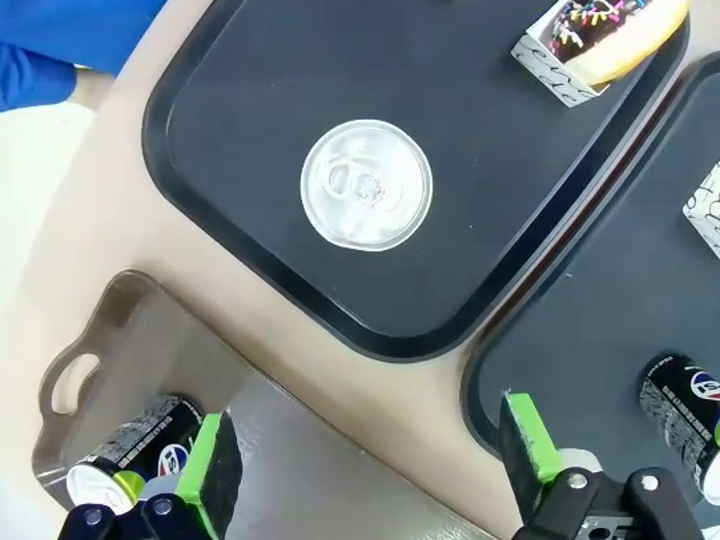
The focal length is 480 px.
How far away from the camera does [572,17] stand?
8.09 inches

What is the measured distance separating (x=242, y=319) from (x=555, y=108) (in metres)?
0.250

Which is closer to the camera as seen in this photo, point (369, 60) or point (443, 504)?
point (369, 60)

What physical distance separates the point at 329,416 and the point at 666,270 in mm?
259

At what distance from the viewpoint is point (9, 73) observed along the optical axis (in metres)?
0.325

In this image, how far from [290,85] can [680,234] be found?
0.278m

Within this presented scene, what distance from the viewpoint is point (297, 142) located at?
0.296 metres

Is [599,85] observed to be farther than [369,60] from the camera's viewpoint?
No

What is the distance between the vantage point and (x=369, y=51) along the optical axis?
0.914 ft

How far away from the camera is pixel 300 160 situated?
29.9cm

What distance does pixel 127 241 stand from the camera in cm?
32.8

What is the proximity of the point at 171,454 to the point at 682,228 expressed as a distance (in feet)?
1.233

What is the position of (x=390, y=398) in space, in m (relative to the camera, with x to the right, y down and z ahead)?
(0.022, 0.089, 0.328)

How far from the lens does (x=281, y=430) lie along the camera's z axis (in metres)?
0.341

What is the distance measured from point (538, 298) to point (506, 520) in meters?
0.187

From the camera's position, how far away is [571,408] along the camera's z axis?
12.28 inches

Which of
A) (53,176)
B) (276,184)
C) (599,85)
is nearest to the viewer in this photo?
(599,85)

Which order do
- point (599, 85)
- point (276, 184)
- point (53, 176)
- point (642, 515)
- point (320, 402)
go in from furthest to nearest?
point (53, 176) > point (320, 402) > point (276, 184) > point (599, 85) > point (642, 515)

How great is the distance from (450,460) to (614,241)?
19.3 cm

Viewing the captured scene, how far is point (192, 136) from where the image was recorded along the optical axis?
0.995 feet

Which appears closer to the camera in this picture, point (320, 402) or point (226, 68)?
point (226, 68)

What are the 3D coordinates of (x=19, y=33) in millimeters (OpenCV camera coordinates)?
(-267, -187, 279)

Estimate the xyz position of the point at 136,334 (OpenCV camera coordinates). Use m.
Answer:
(-0.171, 0.050, 0.341)
